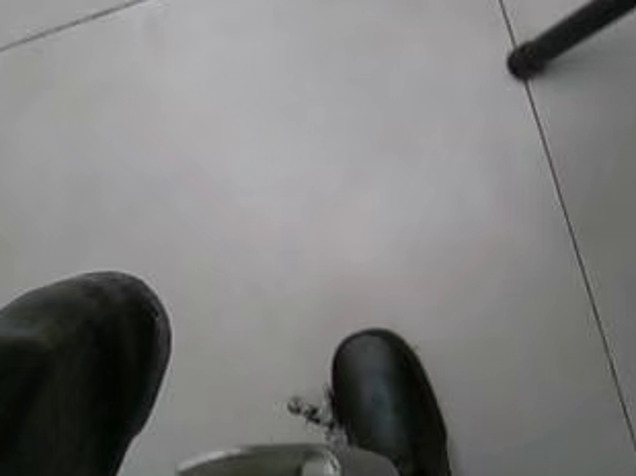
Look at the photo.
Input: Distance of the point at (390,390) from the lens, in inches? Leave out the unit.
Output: 23.7
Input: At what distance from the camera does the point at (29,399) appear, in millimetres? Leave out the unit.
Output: 72
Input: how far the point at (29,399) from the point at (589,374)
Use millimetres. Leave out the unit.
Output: 577
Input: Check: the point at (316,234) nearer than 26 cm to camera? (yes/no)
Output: No
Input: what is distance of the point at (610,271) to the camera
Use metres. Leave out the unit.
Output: 0.594
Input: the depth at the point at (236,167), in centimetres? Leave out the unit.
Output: 65.1
